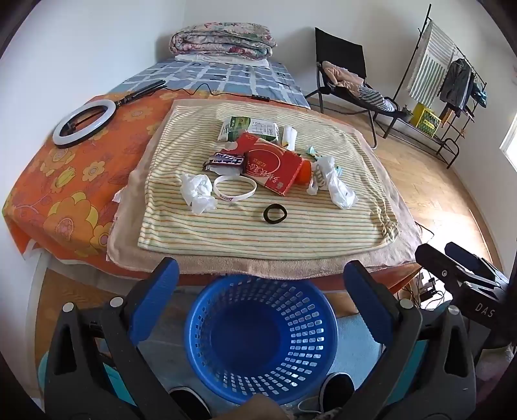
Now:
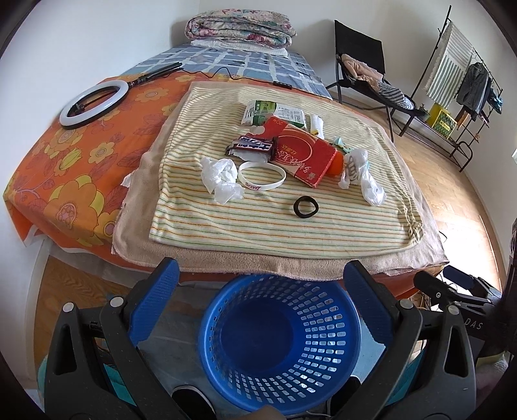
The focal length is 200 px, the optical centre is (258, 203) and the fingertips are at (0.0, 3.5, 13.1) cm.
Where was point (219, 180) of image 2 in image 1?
[195, 194]
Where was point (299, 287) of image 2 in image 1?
[277, 288]
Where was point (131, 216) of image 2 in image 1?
[122, 227]
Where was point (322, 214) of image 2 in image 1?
[291, 219]
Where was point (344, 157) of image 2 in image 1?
[312, 165]
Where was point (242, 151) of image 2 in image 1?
[217, 166]
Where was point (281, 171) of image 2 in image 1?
[253, 182]
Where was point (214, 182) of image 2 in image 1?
[191, 196]
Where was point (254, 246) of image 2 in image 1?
[228, 250]
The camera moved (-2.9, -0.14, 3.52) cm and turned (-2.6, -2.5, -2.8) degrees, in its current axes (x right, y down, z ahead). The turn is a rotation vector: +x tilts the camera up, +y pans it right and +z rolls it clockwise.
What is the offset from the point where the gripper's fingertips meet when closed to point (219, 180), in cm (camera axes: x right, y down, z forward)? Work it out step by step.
Match in image 1: (195, 194)
Lens distortion: too large to triangulate
Estimated depth ≈ 25.4 cm
Right of the camera ≈ -5.1 cm
Down from the camera ≈ -3.0 cm
From the fingertips = (right, down, depth) - fingertips = (-5.1, -3.0, 25.4) - (0.0, 3.5, 13.1) = (-5.1, -6.5, 12.3) cm
Between the fingers? no
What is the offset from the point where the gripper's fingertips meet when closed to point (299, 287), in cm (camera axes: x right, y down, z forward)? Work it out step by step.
Match in image 1: (277, 288)
Lens distortion: too large to triangulate
Estimated depth ≈ 34.0 cm
Right of the camera ≈ 7.5 cm
Down from the camera ≈ 15.4 cm
From the fingertips = (right, down, depth) - fingertips = (7.5, 15.4, 34.0) - (0.0, 3.5, 13.1) = (7.5, 11.9, 20.9) cm
Between the fingers? no
